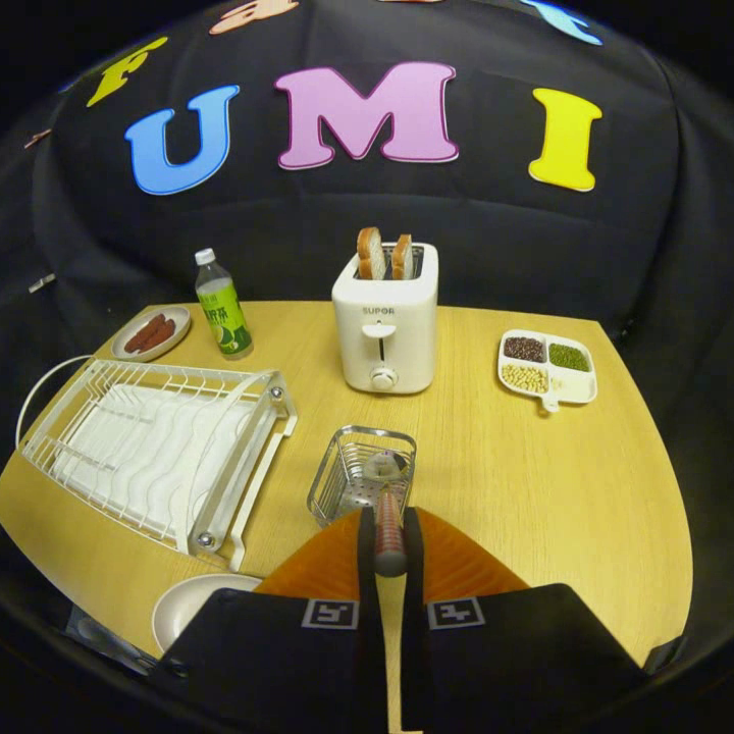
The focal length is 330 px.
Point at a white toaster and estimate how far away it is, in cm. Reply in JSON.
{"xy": [386, 309], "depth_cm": 34.2}
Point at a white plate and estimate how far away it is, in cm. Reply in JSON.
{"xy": [173, 312], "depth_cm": 60.9}
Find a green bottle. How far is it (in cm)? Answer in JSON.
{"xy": [214, 286], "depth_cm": 41.5}
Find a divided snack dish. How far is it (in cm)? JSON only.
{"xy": [531, 373], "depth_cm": 43.3}
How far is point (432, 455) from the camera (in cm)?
35.3
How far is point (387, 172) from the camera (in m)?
0.505
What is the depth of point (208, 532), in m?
0.213
